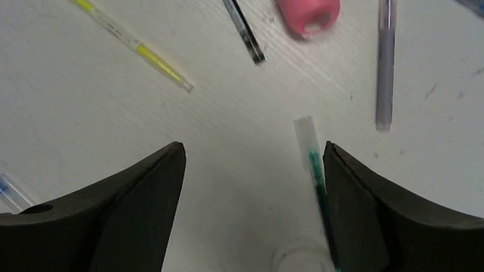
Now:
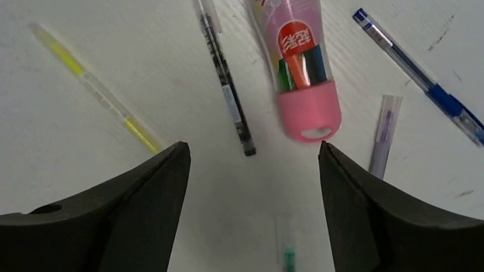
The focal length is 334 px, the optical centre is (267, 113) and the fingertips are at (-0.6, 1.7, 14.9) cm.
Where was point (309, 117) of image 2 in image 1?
out of view
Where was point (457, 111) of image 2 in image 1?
out of view
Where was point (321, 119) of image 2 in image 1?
[319, 1]
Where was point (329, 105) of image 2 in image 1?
out of view
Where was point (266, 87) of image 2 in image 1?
out of view
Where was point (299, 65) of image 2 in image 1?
out of view
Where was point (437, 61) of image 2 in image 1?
out of view
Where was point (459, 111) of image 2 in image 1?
out of view
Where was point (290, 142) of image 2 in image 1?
[296, 44]
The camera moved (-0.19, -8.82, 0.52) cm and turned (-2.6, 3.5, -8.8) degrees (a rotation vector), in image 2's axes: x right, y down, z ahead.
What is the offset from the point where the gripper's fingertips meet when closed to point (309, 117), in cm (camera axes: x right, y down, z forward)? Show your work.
Same point in image 1: out of view, so can't triangulate
Depth ≈ 22.4 cm
Right of the camera = (x − centre x) × depth ÷ focal length = (309 − 267) × 22.4 ÷ 334 = 2.8 cm
Down from the camera = (y − centre y) × depth ÷ focal length = (117 − 113) × 22.4 ÷ 334 = 0.3 cm
Offset = (right, down, depth) − fingertips = (2.8, 0.3, 22.4) − (-0.6, 1.7, 14.9) = (3.4, -1.4, 7.5) cm
Between the fingers? no
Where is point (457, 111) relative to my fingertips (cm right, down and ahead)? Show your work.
Same point in image 1: out of view, so can't triangulate
Depth ≈ 25.9 cm
Right of the camera ≈ 14.9 cm
Down from the camera ≈ -0.2 cm
Offset = (right, down, depth) − fingertips = (14.9, -0.2, 25.9) − (-0.6, 1.7, 14.9) = (15.5, -1.9, 11.0) cm
Between the fingers? no
